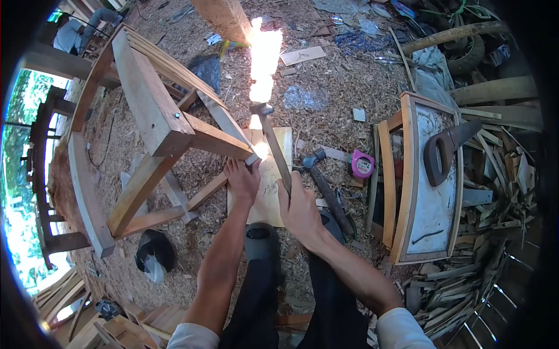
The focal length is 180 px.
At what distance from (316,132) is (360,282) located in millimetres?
436

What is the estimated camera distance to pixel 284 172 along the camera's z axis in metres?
0.287

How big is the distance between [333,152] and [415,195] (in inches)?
11.58

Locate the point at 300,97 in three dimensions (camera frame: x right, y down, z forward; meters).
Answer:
(0.084, -0.258, 0.553)

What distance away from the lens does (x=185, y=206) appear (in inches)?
20.76

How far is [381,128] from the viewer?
1.531 ft

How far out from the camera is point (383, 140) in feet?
1.489

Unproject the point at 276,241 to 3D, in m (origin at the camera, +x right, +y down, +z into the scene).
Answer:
(0.002, 0.195, 0.503)

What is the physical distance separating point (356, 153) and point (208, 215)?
1.660ft

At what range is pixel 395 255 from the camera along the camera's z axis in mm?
291

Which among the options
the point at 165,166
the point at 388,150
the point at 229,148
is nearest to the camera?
the point at 165,166

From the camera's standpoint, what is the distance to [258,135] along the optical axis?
51.8 cm

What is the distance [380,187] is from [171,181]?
0.698 m

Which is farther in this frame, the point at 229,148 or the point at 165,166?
the point at 229,148

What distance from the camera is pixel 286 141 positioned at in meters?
0.502

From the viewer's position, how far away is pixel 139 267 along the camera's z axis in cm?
50.0

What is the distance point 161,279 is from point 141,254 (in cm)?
12.4

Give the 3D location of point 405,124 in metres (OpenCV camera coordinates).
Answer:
(0.293, -0.113, 0.316)

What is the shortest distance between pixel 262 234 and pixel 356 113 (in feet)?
1.597

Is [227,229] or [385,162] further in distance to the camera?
[385,162]

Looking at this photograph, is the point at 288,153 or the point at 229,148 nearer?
the point at 229,148

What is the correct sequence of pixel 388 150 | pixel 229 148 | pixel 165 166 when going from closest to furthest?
pixel 165 166 < pixel 229 148 < pixel 388 150

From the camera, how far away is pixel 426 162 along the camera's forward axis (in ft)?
0.958
